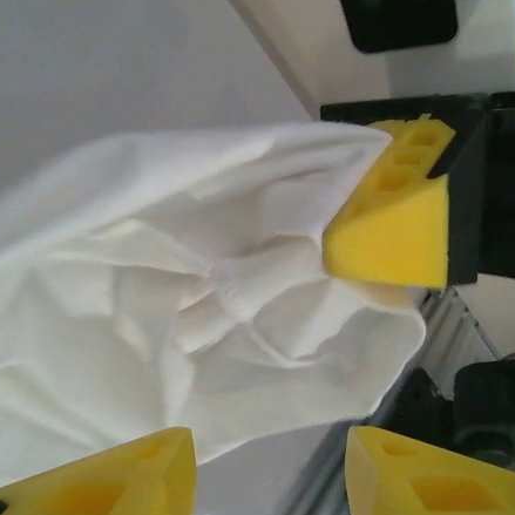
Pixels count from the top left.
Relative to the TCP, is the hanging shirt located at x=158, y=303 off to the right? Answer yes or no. no
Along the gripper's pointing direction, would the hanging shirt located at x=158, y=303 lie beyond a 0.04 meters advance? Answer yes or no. yes
